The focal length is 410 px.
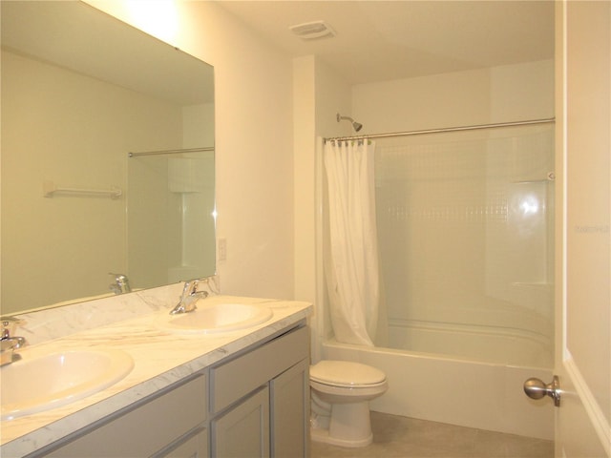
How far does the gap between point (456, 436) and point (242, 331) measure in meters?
1.73

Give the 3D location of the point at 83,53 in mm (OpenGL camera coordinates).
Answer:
(-811, 640, -1514)

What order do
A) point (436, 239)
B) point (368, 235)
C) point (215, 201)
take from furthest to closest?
point (436, 239), point (368, 235), point (215, 201)

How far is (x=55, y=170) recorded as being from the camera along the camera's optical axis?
54.4 inches

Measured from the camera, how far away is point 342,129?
352 cm

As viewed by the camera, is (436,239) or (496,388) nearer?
(496,388)

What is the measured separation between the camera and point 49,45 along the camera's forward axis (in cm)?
138

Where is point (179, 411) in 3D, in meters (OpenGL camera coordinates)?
(-0.34, -0.50, -1.12)

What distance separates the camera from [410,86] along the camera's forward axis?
11.7 feet

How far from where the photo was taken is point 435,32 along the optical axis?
2.62 m

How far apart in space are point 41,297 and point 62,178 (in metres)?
0.40

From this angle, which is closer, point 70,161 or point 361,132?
point 70,161

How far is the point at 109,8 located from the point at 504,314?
3193mm

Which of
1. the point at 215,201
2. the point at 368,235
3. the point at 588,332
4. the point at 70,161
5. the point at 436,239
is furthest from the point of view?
the point at 436,239

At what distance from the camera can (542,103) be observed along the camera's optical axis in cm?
317

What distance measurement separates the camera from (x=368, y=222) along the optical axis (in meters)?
2.90

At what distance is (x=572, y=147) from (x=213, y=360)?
1056mm

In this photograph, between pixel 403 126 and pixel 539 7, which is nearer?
pixel 539 7

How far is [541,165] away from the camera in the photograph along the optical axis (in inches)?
121

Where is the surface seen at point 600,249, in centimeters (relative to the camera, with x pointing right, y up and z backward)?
(41, -3, -58)

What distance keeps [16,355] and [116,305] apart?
49 cm

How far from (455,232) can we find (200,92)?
2.29 m

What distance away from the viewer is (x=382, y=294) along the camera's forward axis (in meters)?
3.05
